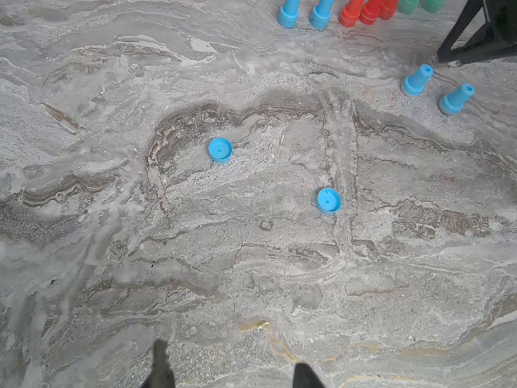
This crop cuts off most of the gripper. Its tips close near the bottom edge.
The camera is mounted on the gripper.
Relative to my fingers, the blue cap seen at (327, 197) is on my right.
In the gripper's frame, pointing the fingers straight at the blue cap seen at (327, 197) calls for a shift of 10.2 cm to the right and 5.4 cm down.
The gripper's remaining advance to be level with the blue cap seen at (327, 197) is 24.2 cm.
